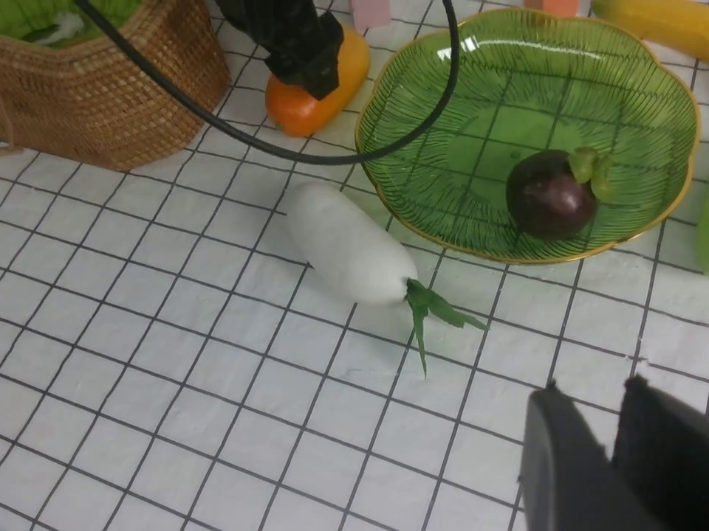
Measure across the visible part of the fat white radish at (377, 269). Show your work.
Real size: about 5.2 cm
Endpoints: (351, 299), (401, 244)
Size in pixels = sqrt((401 - 351)^2 + (299 - 244)^2) = 74 px
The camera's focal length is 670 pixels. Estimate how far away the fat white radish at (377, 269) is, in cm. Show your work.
Depth = focal length * real size / size in pixels = 670 * 5.2 / 74 = 47.1 cm
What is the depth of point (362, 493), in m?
0.423
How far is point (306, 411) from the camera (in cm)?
45.6
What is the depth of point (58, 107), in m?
0.528
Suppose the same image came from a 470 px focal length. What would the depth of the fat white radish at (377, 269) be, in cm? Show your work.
Depth = focal length * real size / size in pixels = 470 * 5.2 / 74 = 33.0 cm
